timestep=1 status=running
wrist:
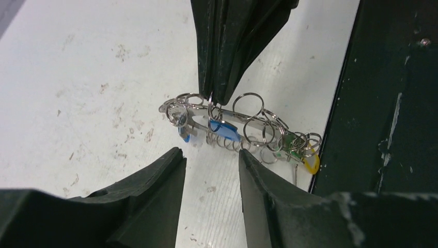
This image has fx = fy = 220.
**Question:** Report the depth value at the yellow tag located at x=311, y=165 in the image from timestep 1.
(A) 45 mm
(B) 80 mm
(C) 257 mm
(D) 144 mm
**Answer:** C

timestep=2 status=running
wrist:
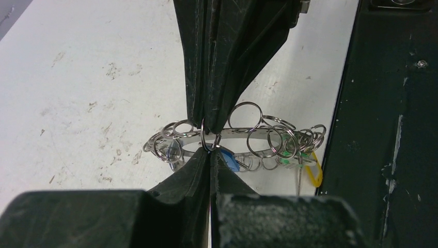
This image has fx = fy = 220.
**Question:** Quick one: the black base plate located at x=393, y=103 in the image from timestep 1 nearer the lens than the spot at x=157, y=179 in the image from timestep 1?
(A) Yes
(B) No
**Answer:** B

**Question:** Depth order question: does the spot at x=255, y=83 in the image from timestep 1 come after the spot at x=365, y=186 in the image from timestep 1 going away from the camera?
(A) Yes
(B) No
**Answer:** A

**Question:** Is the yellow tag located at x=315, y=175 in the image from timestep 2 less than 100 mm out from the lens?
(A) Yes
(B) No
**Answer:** B

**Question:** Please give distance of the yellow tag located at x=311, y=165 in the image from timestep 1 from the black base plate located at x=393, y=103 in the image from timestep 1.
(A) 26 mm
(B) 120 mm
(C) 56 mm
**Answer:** B

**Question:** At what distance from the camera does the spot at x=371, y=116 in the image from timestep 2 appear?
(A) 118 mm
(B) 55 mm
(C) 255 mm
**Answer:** C

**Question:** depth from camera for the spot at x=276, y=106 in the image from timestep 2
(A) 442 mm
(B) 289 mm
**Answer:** B

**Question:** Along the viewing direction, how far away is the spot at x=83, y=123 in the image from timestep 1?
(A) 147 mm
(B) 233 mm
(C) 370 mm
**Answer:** C

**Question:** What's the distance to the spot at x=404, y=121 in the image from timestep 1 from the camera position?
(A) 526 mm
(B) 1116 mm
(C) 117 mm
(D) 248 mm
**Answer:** D

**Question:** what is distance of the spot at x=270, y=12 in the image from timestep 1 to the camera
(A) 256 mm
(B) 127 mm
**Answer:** B

